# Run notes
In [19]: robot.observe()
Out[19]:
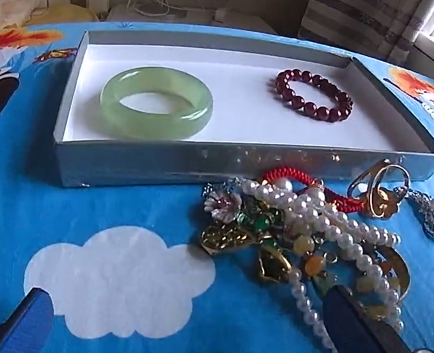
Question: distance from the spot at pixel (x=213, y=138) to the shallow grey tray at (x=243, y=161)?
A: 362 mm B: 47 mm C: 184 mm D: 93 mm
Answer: B

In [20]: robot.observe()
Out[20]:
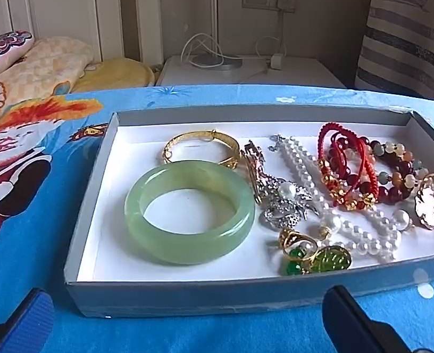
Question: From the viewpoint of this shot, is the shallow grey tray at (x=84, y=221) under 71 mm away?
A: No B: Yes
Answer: A

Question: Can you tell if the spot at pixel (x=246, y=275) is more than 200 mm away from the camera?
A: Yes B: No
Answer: B

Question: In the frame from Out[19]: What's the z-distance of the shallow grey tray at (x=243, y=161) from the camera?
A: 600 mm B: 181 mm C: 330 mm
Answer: B

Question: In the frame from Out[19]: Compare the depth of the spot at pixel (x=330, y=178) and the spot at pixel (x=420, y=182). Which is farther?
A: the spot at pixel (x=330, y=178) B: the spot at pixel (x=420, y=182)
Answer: B

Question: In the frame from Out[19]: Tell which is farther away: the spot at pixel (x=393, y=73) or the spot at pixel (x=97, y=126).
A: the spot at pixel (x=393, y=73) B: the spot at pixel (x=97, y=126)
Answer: A

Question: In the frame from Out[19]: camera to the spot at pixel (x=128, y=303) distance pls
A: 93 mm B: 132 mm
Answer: B

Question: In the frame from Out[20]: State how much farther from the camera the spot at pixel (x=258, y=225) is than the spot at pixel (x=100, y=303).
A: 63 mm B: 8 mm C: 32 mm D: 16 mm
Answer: A

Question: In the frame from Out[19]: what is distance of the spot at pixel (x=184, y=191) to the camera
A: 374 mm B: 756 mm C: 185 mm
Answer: C

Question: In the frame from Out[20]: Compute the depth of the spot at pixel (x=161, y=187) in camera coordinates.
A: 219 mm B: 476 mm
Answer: A

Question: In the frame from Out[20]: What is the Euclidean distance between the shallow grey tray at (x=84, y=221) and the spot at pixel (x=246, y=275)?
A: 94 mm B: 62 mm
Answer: A

